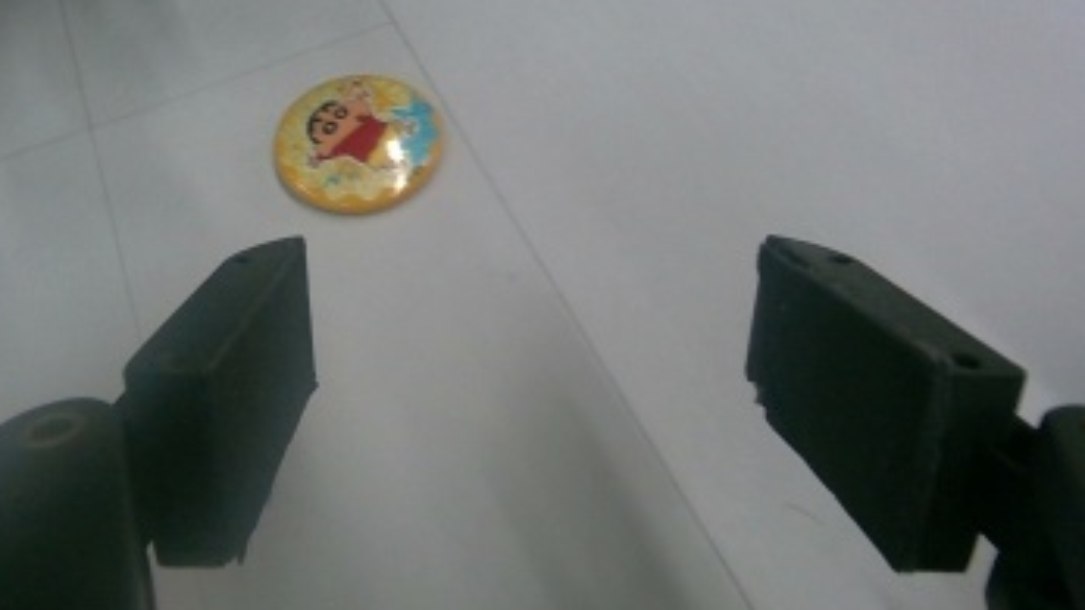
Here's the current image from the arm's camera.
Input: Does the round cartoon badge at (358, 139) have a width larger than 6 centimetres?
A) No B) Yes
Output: A) No
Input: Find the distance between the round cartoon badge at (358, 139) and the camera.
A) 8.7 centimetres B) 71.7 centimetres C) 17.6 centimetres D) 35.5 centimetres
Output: C) 17.6 centimetres
